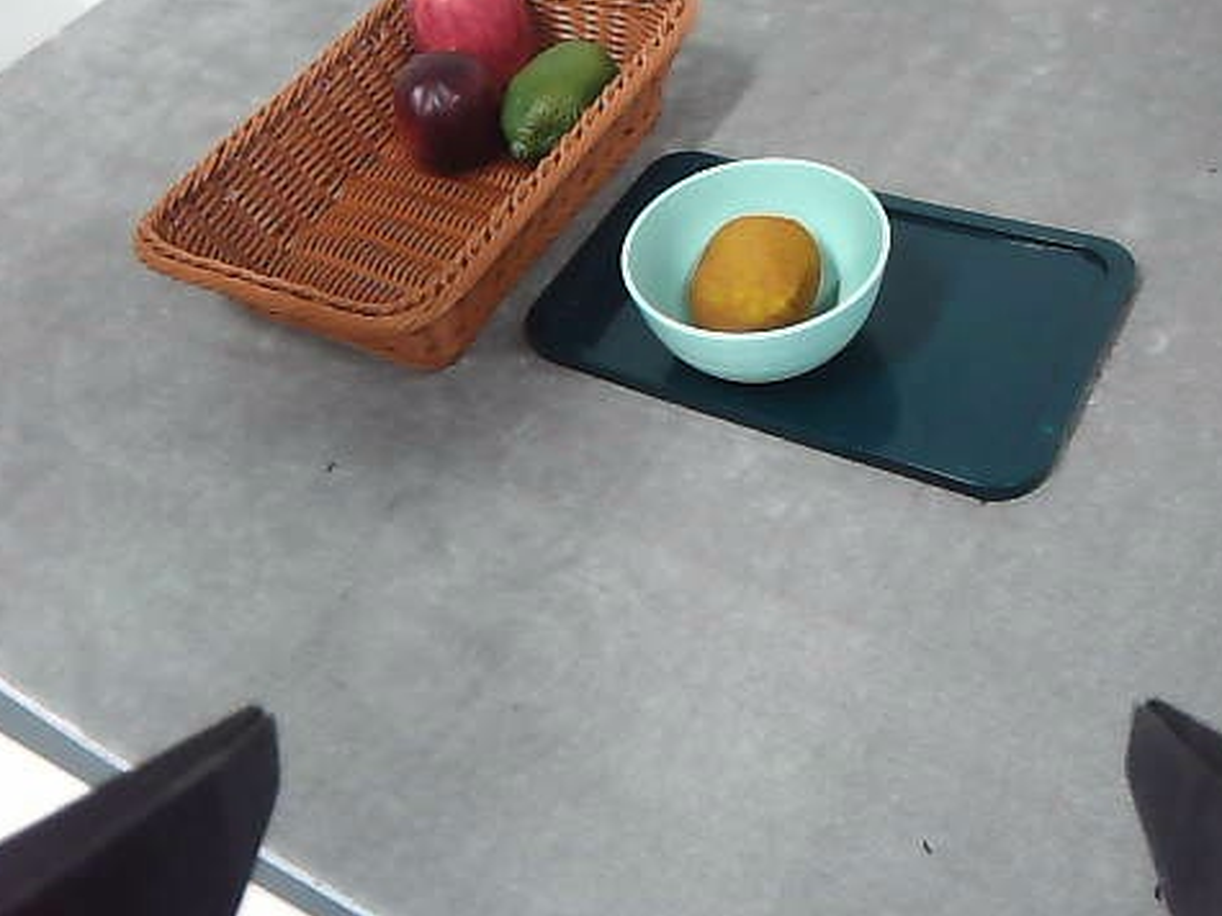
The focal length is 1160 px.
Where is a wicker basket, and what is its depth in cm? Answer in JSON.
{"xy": [307, 219], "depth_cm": 65.4}
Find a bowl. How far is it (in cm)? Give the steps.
Location: (839, 209)
Endpoints: (623, 270), (883, 270)
Apparent size = 883 − 623 = 260 px
True size ≈ 11.6 cm
Depth = focal length × true size / apparent size = 1160 × 11.6 / 260 = 51.8 cm
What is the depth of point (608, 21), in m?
0.675
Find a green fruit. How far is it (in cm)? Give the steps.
Location: (554, 91)
Endpoints: (508, 141), (593, 44)
Apparent size = √((593 − 508)² + (141 − 44)²) = 129 px
True size ≈ 7.2 cm
Depth = focal length × true size / apparent size = 1160 × 7.2 / 129 = 64.7 cm
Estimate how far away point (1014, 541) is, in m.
0.471
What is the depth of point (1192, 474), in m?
0.479
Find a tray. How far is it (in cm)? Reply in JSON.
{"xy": [958, 387], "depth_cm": 52.3}
